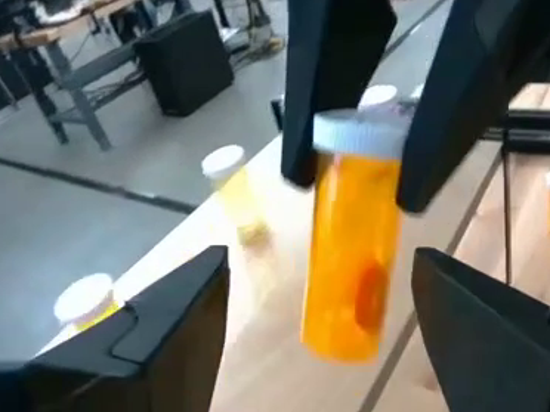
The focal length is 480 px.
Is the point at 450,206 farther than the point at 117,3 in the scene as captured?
No

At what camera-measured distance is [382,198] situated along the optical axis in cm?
9.0

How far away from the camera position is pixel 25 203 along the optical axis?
2.890m

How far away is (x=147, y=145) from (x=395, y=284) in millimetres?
3002

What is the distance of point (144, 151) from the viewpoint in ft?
9.899

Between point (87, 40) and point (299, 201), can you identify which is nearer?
point (299, 201)

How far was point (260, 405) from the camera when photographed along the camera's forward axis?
0.219 m

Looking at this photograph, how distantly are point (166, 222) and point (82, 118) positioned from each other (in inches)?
57.75

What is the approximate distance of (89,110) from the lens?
3237 millimetres

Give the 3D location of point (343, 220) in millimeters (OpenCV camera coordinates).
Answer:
(13, 3, 92)

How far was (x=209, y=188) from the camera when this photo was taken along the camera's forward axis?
241.3cm

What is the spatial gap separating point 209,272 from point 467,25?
0.222 feet

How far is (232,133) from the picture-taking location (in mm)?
2843

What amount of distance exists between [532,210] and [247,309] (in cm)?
33.8

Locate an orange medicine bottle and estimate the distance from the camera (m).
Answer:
(345, 254), 0.094 m

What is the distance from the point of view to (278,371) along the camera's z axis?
0.753 feet

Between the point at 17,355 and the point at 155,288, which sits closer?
the point at 155,288

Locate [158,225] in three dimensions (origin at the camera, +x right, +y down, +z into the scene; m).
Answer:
(-0.542, 0.088, 2.262)
